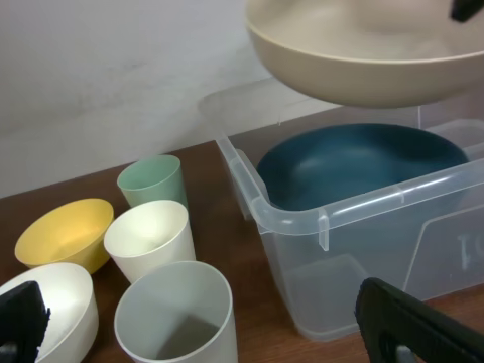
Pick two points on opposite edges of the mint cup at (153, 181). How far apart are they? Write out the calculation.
Actual size ~ 7.7 cm
Opposite edges: (117, 181), (183, 181)
Apparent size = 183 - 117 = 66 px
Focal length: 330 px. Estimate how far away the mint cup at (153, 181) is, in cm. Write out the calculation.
Distance from the camera = focal length * actual size / apparent size = 330 * 7.7 / 66 = 38.5 cm
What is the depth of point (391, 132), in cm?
37.7
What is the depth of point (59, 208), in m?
0.433
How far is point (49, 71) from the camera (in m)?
0.539
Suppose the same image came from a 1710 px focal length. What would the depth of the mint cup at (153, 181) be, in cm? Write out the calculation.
Distance from the camera = focal length * actual size / apparent size = 1710 * 7.7 / 66 = 199.5 cm
